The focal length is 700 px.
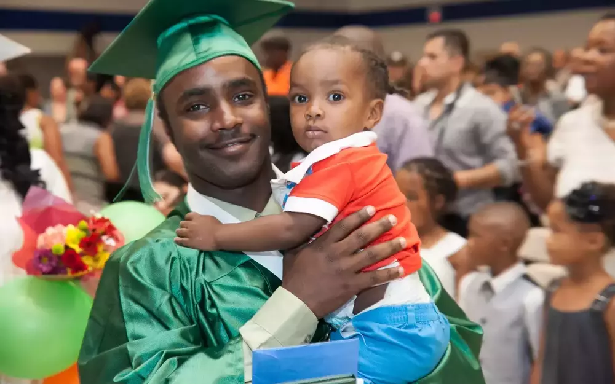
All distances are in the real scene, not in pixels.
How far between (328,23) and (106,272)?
43.3 ft

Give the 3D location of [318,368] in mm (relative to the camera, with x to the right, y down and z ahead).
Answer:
(21, 342, 1353)

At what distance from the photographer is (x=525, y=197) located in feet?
14.9

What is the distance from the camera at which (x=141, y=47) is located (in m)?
1.91

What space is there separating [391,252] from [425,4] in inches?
471

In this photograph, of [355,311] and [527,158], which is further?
[527,158]

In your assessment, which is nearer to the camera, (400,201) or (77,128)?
(400,201)

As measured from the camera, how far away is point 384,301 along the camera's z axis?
5.47ft

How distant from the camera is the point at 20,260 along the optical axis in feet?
7.93

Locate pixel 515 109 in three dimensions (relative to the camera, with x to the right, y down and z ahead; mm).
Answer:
(1296, -518, 4371)

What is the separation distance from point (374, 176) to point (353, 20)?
13.3m

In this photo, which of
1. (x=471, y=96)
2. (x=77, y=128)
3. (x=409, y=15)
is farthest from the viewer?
(x=409, y=15)

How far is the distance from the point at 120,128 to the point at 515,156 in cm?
278

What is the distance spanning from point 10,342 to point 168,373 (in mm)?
1036

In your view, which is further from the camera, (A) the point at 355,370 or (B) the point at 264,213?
(B) the point at 264,213

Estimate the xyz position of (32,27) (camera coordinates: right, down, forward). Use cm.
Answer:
(-462, -277, 1178)

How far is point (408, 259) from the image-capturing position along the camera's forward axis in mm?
1714

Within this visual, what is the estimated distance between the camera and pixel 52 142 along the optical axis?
15.0 ft

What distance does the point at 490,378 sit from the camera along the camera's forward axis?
10.4 feet

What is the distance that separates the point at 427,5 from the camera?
1286 cm

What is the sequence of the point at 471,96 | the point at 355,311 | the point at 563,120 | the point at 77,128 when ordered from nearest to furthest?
the point at 355,311 → the point at 563,120 → the point at 471,96 → the point at 77,128

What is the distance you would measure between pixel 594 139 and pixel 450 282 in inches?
42.7

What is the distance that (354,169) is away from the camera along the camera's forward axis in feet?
5.43
